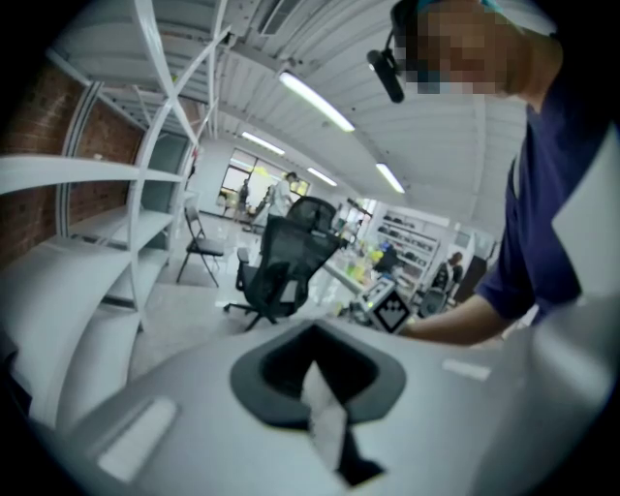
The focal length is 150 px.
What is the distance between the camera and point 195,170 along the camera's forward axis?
2.662 m

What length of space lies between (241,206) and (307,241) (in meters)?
4.154

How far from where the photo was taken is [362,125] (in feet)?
6.313

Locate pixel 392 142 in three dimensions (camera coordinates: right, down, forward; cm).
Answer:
(142.3, -181.4, 201.7)

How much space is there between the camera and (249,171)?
4.491 metres

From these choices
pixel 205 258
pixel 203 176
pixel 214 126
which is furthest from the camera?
pixel 203 176

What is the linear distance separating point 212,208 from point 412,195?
6168 millimetres

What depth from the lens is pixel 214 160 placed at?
12.321 ft

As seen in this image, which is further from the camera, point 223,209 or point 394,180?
point 223,209

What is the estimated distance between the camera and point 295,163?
4442 millimetres

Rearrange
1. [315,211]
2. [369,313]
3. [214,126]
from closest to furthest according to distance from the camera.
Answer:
[369,313], [315,211], [214,126]

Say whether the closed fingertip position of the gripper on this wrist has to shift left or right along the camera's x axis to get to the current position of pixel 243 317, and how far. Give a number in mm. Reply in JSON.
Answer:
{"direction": "left", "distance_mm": 613}

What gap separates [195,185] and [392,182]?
215.32 inches

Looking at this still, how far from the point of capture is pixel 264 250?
2.558 ft

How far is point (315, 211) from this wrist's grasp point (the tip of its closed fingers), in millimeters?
726

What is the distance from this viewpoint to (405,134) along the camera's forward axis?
1.676m

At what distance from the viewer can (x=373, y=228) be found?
4.128 m

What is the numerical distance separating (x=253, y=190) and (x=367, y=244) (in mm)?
4611

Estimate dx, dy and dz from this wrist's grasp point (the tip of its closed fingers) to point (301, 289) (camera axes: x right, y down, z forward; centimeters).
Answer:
(-7.0, 24.2, 89.8)

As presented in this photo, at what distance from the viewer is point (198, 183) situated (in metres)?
3.702

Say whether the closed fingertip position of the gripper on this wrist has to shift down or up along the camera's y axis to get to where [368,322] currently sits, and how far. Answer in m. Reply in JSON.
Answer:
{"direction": "down", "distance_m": 0.064}

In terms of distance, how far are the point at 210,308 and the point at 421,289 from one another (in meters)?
4.248

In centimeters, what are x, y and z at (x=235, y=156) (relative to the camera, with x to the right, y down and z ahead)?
(-249.7, -305.1, 412.2)

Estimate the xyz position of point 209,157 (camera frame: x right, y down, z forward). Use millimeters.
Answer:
(-3171, -2840, 3635)

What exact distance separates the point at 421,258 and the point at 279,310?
3806mm

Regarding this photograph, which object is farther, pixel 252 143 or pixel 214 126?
pixel 252 143

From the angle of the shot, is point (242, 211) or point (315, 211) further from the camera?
point (242, 211)
